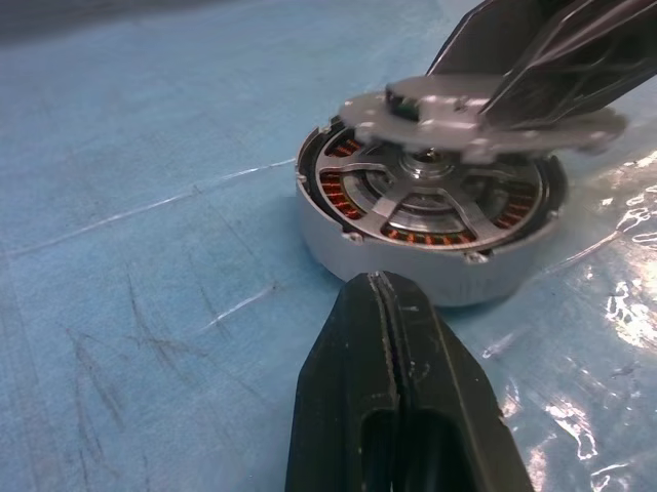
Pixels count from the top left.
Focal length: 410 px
Operator: camera to the spoked rotor at (411, 209) distance pls
Report lengths in cm.
Robot: 12.9 cm
Operator: camera to pixel (598, 227) distance pls
Report lengths in cm.
Robot: 17.6 cm
Operator: camera to pixel (5, 474) distance pls
Report lengths in cm.
Robot: 10.7 cm
Operator: camera to the motor housing at (430, 220) distance pls
Report lengths in cm.
Robot: 12.5 cm
Operator: camera to pixel (375, 197) distance pls
Report lengths in cm.
Robot: 13.4 cm
Operator: camera to pixel (481, 248) distance pls
Report lengths in cm.
Robot: 11.6 cm
